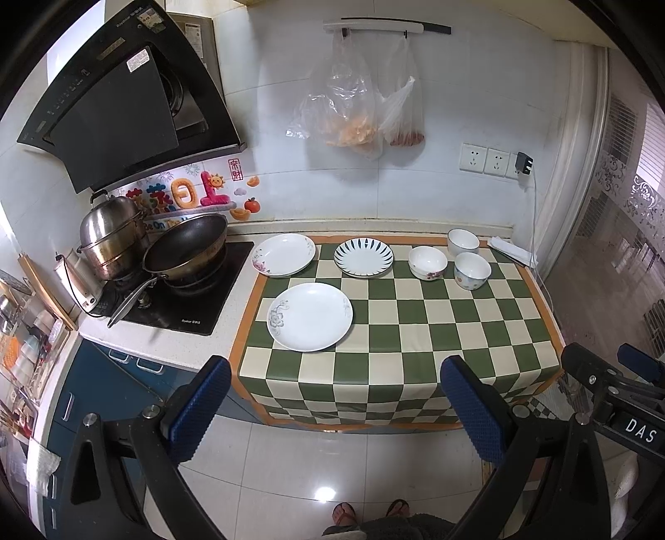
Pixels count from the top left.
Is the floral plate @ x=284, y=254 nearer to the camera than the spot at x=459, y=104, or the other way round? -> That would be the spot at x=459, y=104.
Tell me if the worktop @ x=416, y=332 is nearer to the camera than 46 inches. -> yes
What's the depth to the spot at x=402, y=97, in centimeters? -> The spot at x=402, y=97 sits about 45.2 centimeters away.
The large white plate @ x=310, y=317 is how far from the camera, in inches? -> About 25.0 inches.
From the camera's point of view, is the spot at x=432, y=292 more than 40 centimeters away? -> yes
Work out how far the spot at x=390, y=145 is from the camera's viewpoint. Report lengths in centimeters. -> Approximately 66.8 centimeters.
